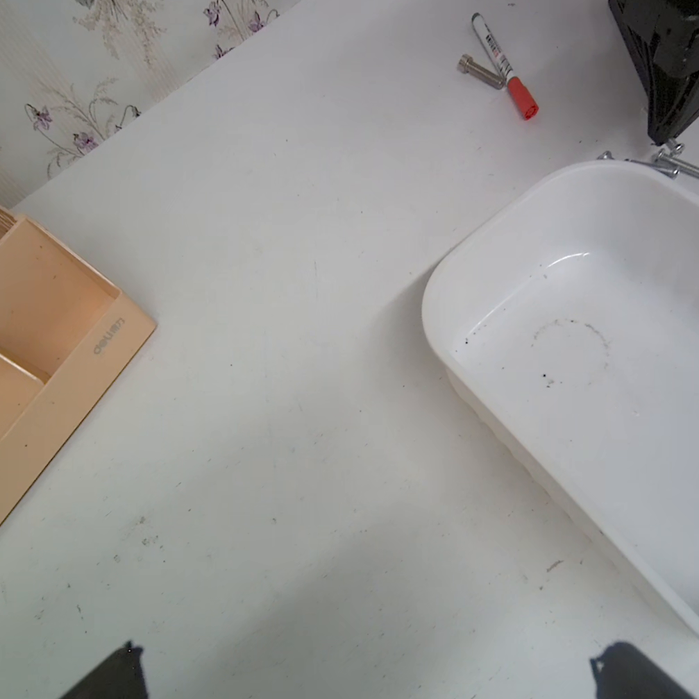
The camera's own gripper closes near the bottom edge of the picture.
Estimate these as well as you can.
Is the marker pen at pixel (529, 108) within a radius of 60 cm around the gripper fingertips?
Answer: Yes.
